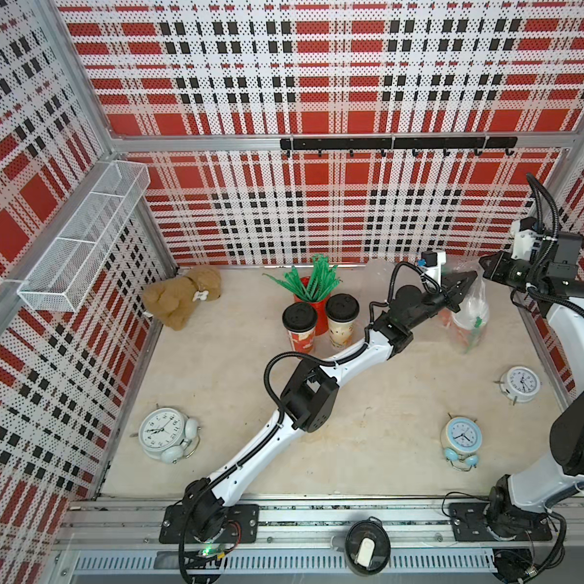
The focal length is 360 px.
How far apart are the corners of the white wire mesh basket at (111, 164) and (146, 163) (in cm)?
7.8
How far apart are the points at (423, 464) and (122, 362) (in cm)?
83.3
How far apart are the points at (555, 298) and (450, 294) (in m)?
0.227
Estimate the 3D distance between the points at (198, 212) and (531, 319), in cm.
110.6
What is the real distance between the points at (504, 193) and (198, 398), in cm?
104.5
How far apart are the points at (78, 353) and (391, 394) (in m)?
0.756
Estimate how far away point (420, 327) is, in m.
0.826
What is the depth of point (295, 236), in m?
1.194
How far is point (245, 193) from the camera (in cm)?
105.7
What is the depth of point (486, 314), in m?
0.852
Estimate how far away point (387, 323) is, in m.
0.819
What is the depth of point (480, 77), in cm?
81.4
